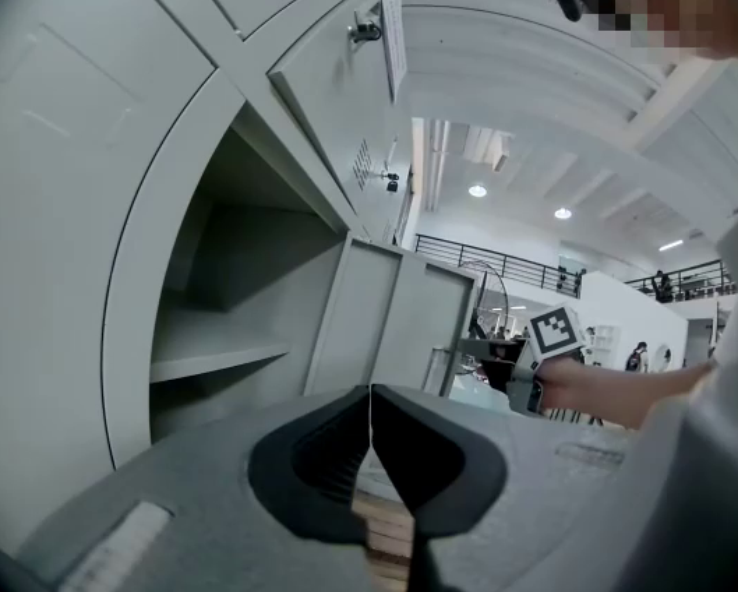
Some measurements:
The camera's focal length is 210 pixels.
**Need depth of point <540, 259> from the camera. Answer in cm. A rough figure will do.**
533 cm.

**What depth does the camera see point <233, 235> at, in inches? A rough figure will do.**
16 in.

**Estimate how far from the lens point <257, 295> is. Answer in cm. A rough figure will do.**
38 cm.

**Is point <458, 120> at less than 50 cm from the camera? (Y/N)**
N.

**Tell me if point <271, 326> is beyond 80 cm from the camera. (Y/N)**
N.

